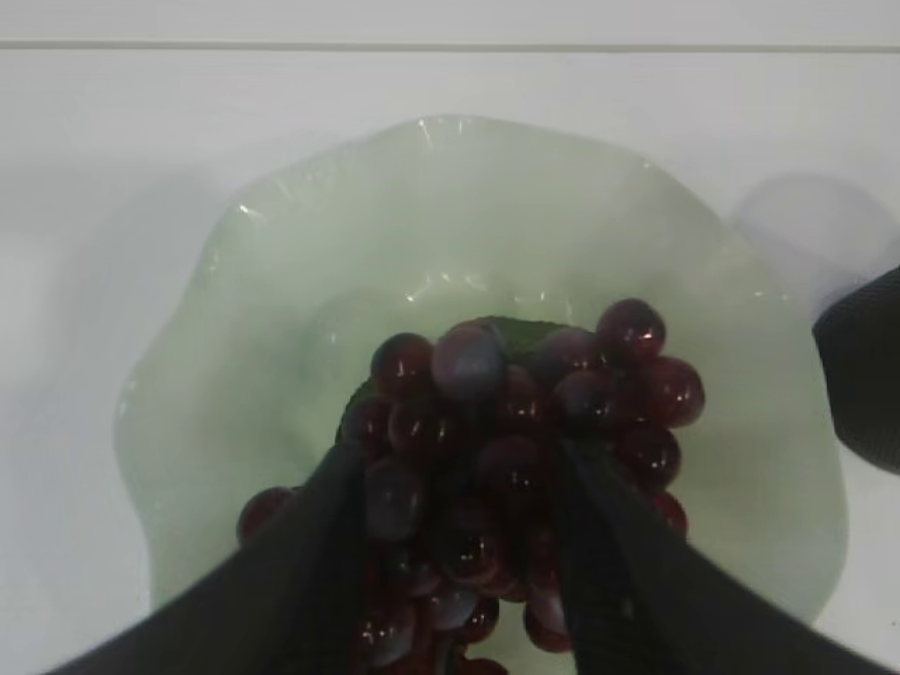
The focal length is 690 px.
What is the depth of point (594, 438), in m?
0.169
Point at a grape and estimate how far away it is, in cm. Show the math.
Position in the image: (395, 491)
Edge pixels: (395, 459), (395, 540)
Size in pixels = 540 − 459 = 81 px
Real size ≈ 1.8 cm
Distance from the camera = focal length × real size ÷ size in pixels = 690 × 1.8 ÷ 81 = 15.3 cm
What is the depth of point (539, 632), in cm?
19.5
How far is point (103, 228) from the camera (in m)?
0.279
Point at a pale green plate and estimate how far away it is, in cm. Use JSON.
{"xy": [432, 224], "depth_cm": 26.3}
